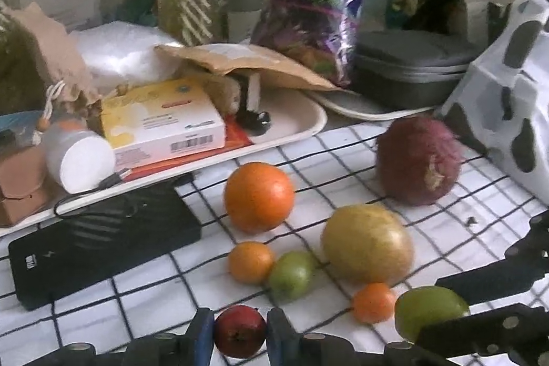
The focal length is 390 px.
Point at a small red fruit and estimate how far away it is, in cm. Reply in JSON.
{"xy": [239, 328], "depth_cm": 13.1}
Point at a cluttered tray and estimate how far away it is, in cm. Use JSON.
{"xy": [297, 117], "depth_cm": 41.7}
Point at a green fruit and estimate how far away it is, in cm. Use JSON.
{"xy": [420, 306], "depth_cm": 16.8}
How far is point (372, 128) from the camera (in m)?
0.41
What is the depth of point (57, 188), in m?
0.30
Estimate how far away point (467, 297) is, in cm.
16.9
